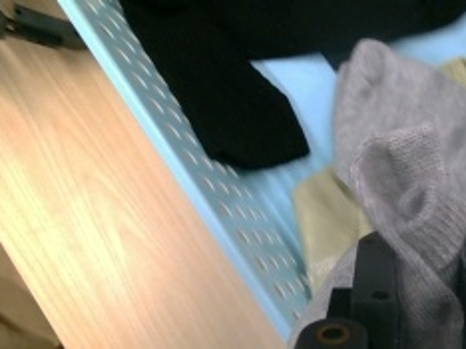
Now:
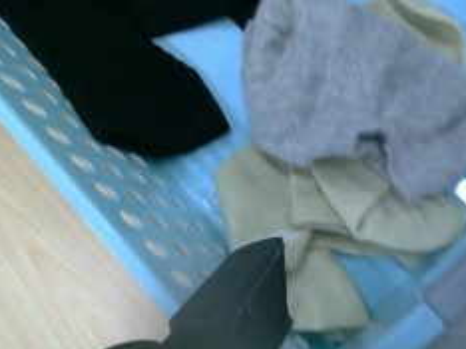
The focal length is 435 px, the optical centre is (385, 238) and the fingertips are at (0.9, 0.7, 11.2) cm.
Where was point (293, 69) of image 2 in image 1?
[379, 118]
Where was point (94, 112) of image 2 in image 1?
[208, 131]
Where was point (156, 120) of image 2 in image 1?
[250, 139]
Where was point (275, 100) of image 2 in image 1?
[360, 142]
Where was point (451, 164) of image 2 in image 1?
out of view
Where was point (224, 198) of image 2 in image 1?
[301, 215]
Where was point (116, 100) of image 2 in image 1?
[221, 118]
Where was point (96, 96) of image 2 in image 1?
[206, 114]
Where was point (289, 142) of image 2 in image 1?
[366, 179]
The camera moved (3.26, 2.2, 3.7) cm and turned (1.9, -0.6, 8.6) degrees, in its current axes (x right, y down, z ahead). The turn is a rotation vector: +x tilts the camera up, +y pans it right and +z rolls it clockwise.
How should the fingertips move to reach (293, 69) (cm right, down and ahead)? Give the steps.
Same point in image 1: (379, 118)
Lens distortion: small
Corrected for the turn = (379, 118) rotated by (-1.9, 0.6, -8.6) degrees = (367, 135)
Parallax in x = 367 - 293 = 74 px
Pixels from centre = 367 - 385 = -18 px
Depth = (focal length × move right - pixels from centre × move ahead) / parallax = (435 × 3.26 - (-18) × 3.7) / 74 = (1418.1 - (-66.6)) / 74 = 1484.7 / 74 = 20.1 cm
Right of the camera = (x - centre x) × depth / focal length = (293 - 385) × 20.1 / 435 = -4.3 cm
Down from the camera = (y - centre y) × depth / focal length = (69 - 238) × 20.1 / 435 = -7.8 cm
Offset = (right, down, depth) - fingertips = (-4.3, -7.8, 20.1) - (0.9, 0.7, 11.2) = (-5.2, -8.5, 8.9) cm
Between the fingers? no
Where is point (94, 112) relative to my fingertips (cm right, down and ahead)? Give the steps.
Same point in image 1: (208, 131)
Lens distortion: small
Corrected for the turn = (208, 131) rotated by (-1.9, 0.6, -8.6) degrees = (202, 173)
Parallax in x = 202 - 94 = 108 px
Pixels from centre = 202 - 385 = -183 px
Depth = (focal length × move right - pixels from centre × move ahead) / parallax = (435 × 3.26 - (-183) × 3.7) / 108 = (1418.1 - (-677.1)) / 108 = 2095.2 / 108 = 19.4 cm
Right of the camera = (x - centre x) × depth / focal length = (94 - 385) × 19.4 / 435 = -13.0 cm
Down from the camera = (y - centre y) × depth / focal length = (112 - 238) × 19.4 / 435 = -5.6 cm
Offset = (right, down, depth) - fingertips = (-13.0, -5.6, 19.4) - (0.9, 0.7, 11.2) = (-13.9, -6.3, 8.2) cm
Between the fingers? no
